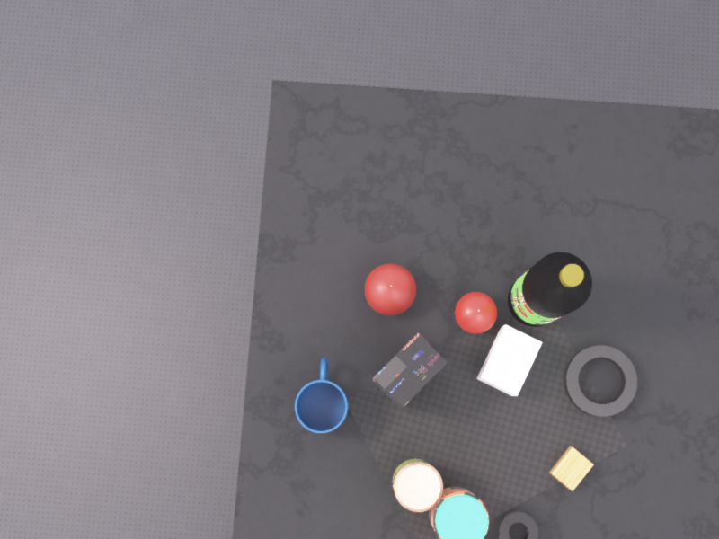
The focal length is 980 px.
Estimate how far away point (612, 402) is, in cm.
158.1
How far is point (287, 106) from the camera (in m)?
1.68
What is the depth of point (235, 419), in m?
2.20
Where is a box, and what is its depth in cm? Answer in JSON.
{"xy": [509, 360], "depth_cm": 155.7}
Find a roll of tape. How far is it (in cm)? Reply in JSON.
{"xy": [623, 369], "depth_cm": 158.5}
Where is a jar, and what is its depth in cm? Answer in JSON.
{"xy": [459, 515], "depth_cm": 145.1}
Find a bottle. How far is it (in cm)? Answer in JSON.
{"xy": [550, 289], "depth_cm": 136.2}
